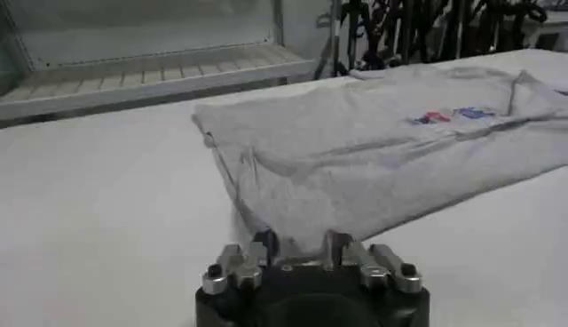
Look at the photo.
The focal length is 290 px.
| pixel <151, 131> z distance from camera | 42.7 cm |
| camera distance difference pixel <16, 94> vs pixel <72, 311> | 60.4 cm |
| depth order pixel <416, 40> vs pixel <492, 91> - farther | Pixel <416, 40> |
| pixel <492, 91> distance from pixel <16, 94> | 113.9 cm |
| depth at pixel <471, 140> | 37.0 cm |
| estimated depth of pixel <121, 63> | 104.0 cm |
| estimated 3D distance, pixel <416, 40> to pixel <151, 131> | 135.5 cm |
